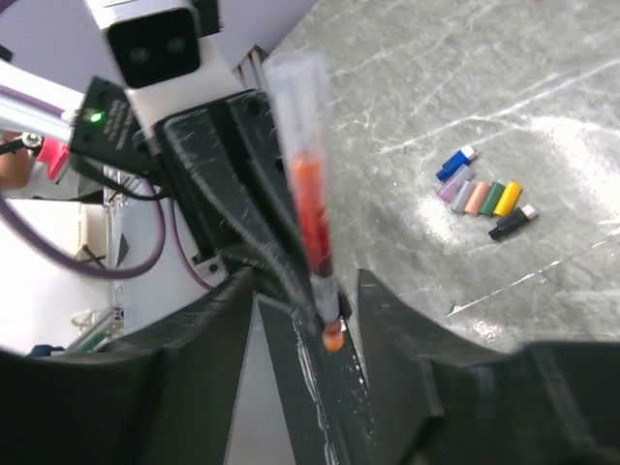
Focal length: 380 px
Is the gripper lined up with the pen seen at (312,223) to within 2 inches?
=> yes
